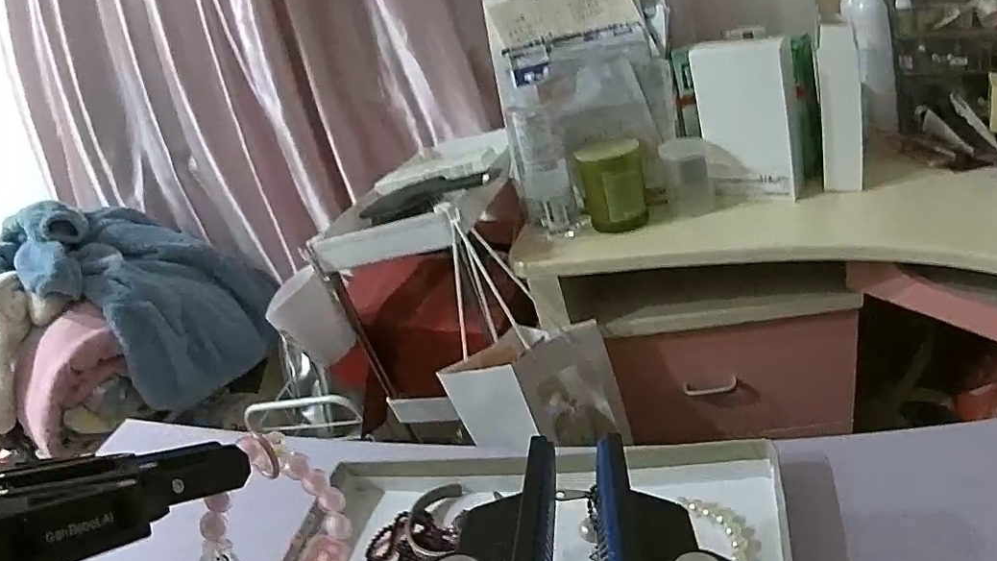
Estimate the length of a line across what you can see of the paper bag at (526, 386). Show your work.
Actual size ≈ 20.0 cm
Edge pixels: (447, 394), (615, 379)
Size in the image = √((615 - 447)² + (394 - 379)²) = 169 px
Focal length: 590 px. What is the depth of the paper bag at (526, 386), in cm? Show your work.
Depth = focal length · actual size / size in the image = 590 · 20.0 / 169 = 69.8 cm
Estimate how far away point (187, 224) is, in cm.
117.2
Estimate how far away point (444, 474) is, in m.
0.376
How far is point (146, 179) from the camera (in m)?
1.130
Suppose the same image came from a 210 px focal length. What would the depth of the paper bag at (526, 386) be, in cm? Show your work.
Depth = focal length · actual size / size in the image = 210 · 20.0 / 169 = 24.9 cm
